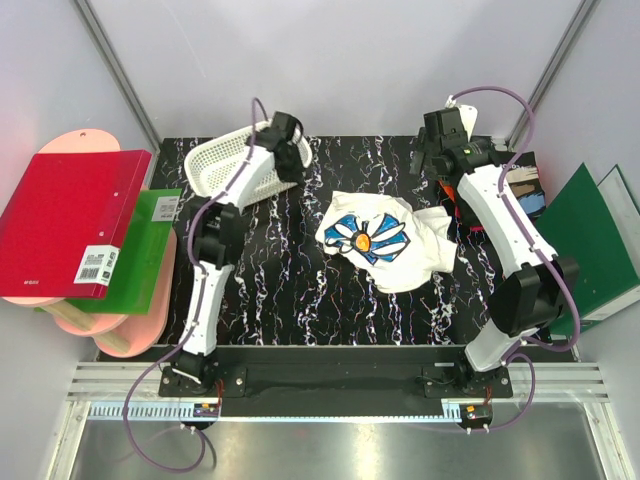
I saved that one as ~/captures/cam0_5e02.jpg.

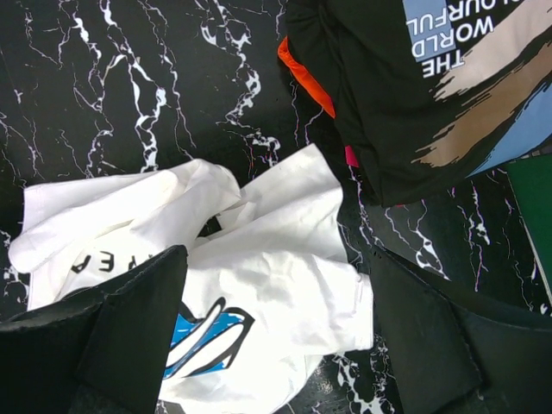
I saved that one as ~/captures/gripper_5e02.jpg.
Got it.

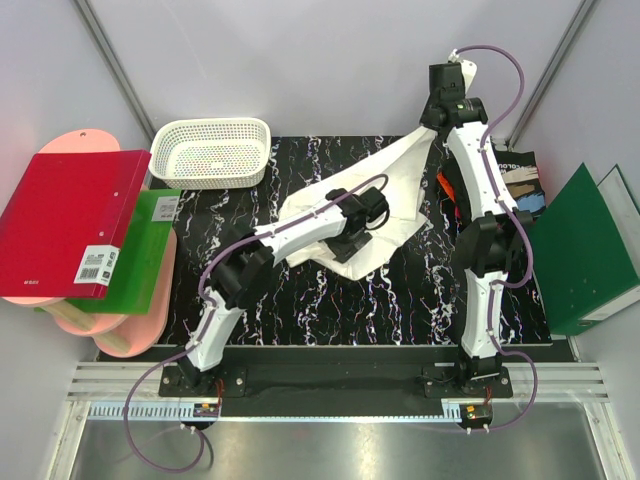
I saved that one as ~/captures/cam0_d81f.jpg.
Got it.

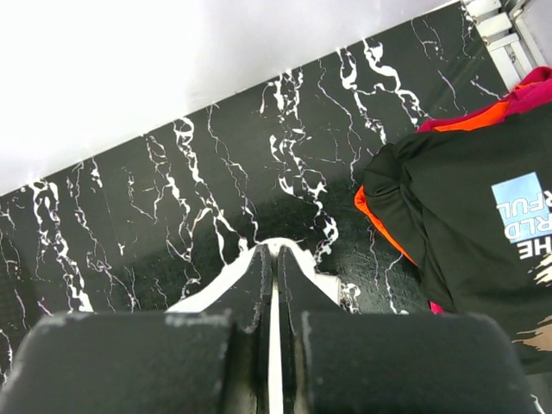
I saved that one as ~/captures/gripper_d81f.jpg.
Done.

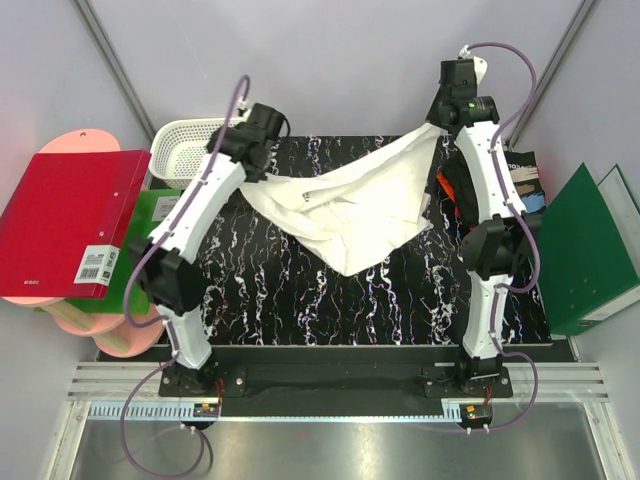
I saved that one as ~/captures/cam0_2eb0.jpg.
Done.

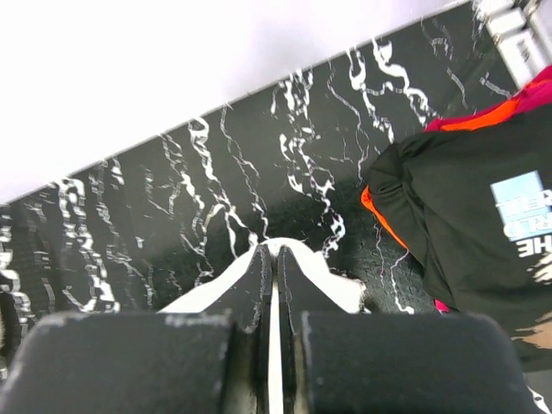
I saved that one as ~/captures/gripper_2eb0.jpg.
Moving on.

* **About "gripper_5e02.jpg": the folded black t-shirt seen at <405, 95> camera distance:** 28.5 centimetres
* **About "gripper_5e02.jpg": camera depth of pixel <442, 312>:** 8.3 centimetres
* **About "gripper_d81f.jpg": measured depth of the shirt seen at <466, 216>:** 27.1 centimetres
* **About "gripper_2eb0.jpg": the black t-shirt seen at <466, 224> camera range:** 27.6 centimetres
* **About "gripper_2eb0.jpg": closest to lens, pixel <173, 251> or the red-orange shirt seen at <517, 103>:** the red-orange shirt seen at <517, 103>
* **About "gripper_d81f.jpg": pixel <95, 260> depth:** 43.2 centimetres
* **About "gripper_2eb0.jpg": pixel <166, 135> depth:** 46.3 centimetres
